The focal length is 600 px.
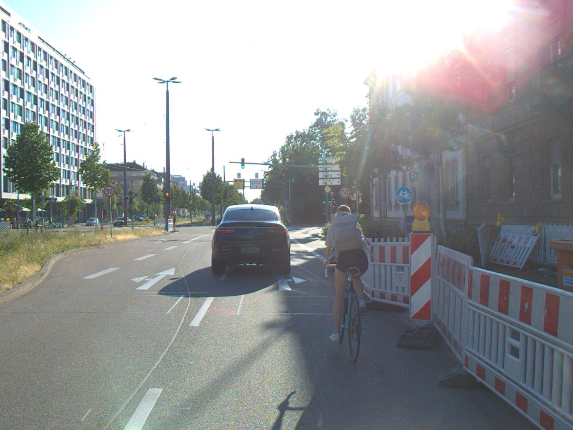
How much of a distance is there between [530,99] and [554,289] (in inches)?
743

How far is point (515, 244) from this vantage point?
16399 millimetres

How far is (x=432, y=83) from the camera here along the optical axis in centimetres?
1864

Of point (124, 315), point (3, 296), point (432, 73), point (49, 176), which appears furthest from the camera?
point (49, 176)

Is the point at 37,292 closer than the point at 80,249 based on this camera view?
Yes

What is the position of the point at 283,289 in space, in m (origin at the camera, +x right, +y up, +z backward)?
(-0.06, -1.45, -12.20)

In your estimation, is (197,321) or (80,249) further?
(80,249)

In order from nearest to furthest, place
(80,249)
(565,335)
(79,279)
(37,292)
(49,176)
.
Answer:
(565,335) < (37,292) < (79,279) < (80,249) < (49,176)

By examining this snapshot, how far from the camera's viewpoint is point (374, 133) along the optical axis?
2998 centimetres

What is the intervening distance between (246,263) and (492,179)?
49.0 feet

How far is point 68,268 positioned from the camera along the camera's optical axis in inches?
658

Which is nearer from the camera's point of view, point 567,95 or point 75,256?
point 567,95

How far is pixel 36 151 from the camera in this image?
88.0ft

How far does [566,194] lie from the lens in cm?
1867

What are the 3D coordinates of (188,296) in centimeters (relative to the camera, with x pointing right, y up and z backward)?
(-181, -145, -1107)

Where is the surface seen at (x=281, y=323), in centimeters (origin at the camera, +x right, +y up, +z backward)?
(-7, -146, -849)

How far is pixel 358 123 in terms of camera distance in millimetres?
30102

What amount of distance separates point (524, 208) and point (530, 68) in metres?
4.74

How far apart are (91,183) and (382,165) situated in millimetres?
18568

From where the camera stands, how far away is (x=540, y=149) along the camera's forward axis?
66.9 ft

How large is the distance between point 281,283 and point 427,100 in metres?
8.76

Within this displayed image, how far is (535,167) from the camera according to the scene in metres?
20.8

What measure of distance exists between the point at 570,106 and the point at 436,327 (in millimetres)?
11738
